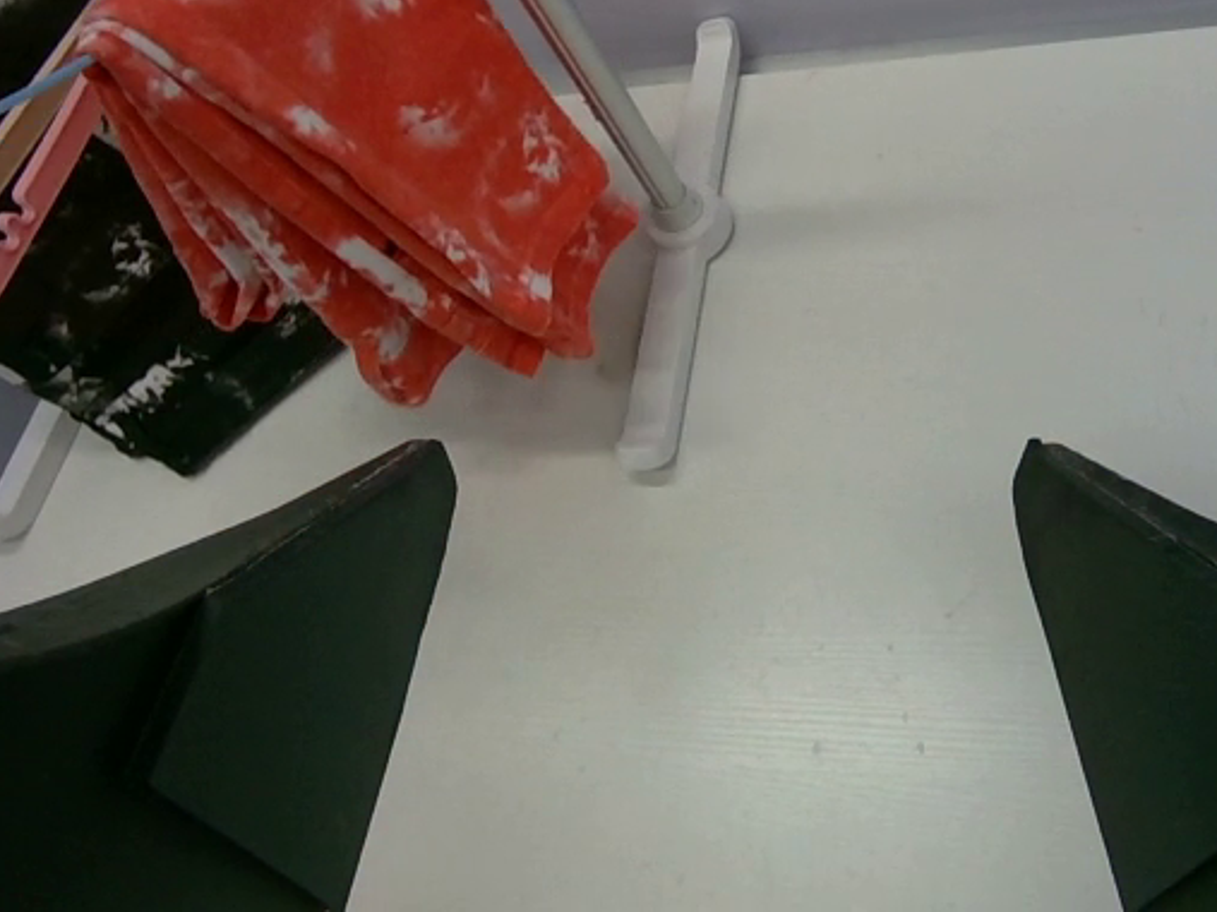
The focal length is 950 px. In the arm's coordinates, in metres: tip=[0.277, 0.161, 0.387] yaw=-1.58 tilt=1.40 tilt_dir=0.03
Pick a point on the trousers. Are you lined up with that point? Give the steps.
Trousers: at (351, 49)
Where the gripper would land if it went straight down: (938, 757)
Error right in the picture ≈ -0.212 m
Error up in the picture ≈ 0.276 m
Picture right, in the arm's axes = (cos(yaw), sin(yaw)) = (cos(-1.58), sin(-1.58)) = (-0.009, -1.000)
Picture up, in the arm's axes = (-sin(yaw), cos(yaw)) = (1.000, -0.009)
Move = error right × picture right + error up × picture up = -0.212 × (-0.009, -1.000) + 0.276 × (1.000, -0.009) = (0.278, 0.210) m
Target = tip + move = (0.277, 0.161) + (0.278, 0.210) = (0.555, 0.371) m
Distance to move = √(0.278² + 0.210²) = 0.348 m
Lined up (within 0.02 m)? 0.348 ≥ 0.02, so no
